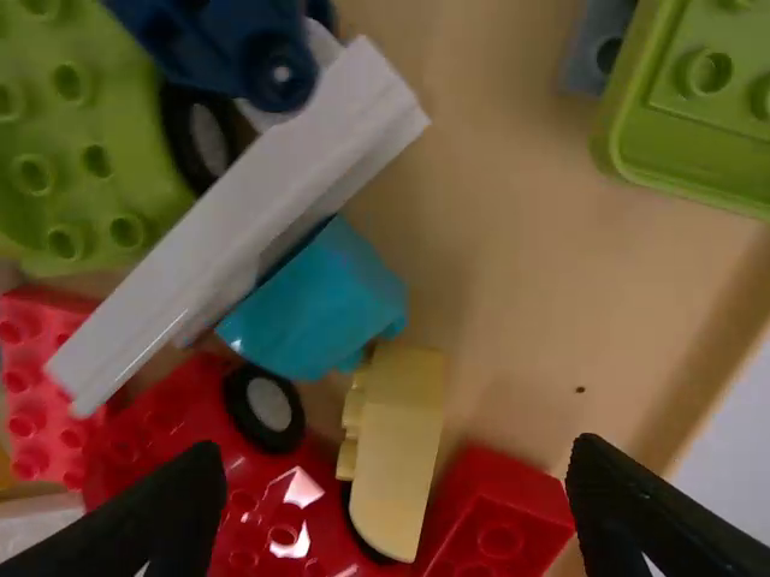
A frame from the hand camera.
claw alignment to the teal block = Left by 1.8 cm and up by 2.4 cm.
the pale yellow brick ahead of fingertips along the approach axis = 1.3 cm.
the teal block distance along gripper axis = 2.4 cm.
